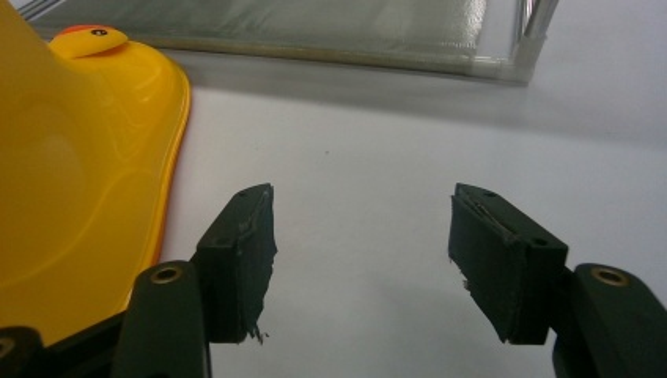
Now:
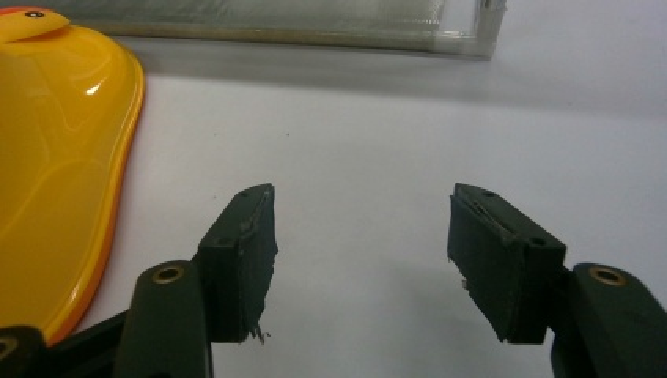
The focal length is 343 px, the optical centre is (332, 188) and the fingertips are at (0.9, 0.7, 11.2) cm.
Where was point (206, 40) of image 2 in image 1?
[249, 55]
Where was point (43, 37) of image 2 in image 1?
[107, 52]
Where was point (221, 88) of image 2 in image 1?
[262, 104]
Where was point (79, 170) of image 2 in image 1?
[132, 178]
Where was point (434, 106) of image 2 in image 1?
[470, 130]
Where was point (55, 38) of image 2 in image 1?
[117, 53]
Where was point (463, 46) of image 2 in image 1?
[500, 71]
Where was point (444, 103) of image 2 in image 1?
[479, 127]
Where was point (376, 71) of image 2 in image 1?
[413, 93]
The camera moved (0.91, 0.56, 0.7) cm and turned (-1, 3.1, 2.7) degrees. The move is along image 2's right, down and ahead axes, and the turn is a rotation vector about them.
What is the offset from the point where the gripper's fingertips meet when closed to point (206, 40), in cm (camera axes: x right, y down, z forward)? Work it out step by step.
In image 1: (249, 55)
Lens distortion: small
Without the rotation = (249, 55) rotated by (1, -3.1, -2.7) degrees = (222, 51)
Disparity in x = 222 - 206 = 16 px
Pixels from centre = 222 - 332 = -110 px
Depth = (focal length * move right - pixels from centre * move ahead) / disparity = (343 * 0.91 - (-110) * 0.7) / 16 = (312.13 - (-77)) / 16 = 389.13 / 16 = 24.3 cm
Right of the camera = (x - centre x) * depth / focal length = (206 - 332) * 24.3 / 343 = -8.9 cm
Down from the camera = (y - centre y) * depth / focal length = (40 - 188) * 24.3 / 343 = -10.5 cm
Offset = (right, down, depth) - fingertips = (-8.9, -10.5, 24.3) - (0.9, 0.7, 11.2) = (-9.8, -11.2, 13.1) cm
Would closing now pinch that exact spot? no
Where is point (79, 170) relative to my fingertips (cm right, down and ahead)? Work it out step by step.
In image 1: (132, 178)
Lens distortion: small
Without the rotation = (132, 178) rotated by (1, -3.1, -2.7) degrees = (106, 182)
Disparity in x = 106 - 79 = 27 px
Pixels from centre = 106 - 332 = -226 px
Depth = (focal length * move right - pixels from centre * move ahead) / disparity = (343 * 0.91 - (-226) * 0.7) / 27 = (312.13 - (-158.2)) / 27 = 470.33 / 27 = 17.4 cm
Right of the camera: about -13.0 cm
Down from the camera: about -0.9 cm
Offset = (right, down, depth) - fingertips = (-13.0, -0.9, 17.4) - (0.9, 0.7, 11.2) = (-13.9, -1.6, 6.2) cm
Would closing now pinch that exact spot? no
